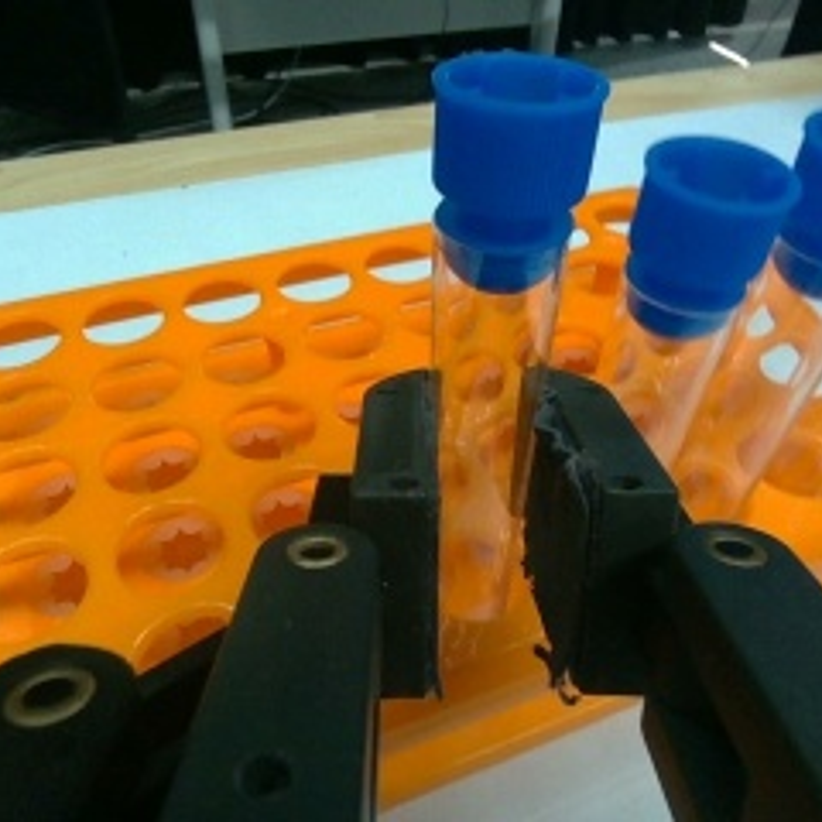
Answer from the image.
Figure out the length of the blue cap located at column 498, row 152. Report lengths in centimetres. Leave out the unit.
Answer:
2.0
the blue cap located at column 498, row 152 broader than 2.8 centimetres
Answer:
no
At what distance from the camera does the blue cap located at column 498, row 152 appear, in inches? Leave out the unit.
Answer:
2.4
